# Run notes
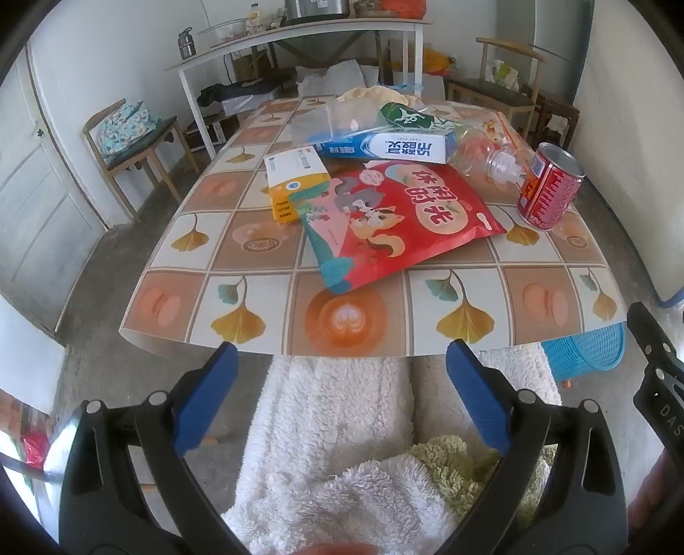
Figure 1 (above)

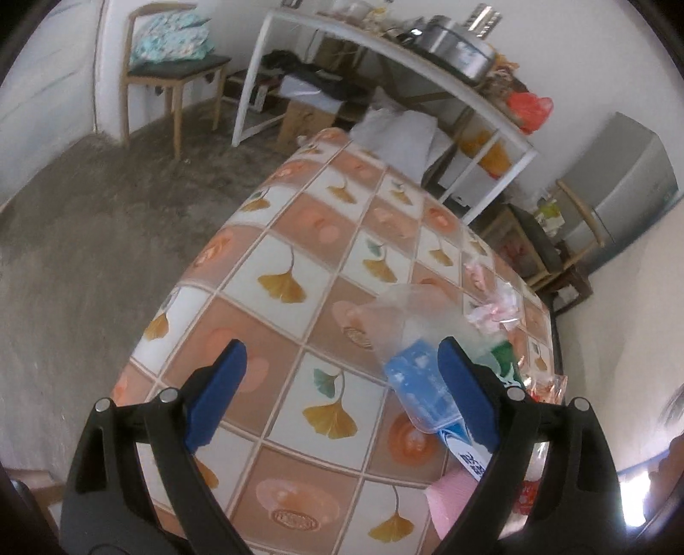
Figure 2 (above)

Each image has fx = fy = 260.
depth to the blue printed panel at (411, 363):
235 mm
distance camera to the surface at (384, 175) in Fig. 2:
490 mm
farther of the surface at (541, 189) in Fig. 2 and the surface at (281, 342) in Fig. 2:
the surface at (541, 189) in Fig. 2
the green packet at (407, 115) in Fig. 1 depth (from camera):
322 mm
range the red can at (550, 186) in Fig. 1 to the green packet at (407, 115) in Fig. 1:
219 mm
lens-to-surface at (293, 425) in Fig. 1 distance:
189 mm
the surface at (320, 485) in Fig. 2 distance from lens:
168 mm
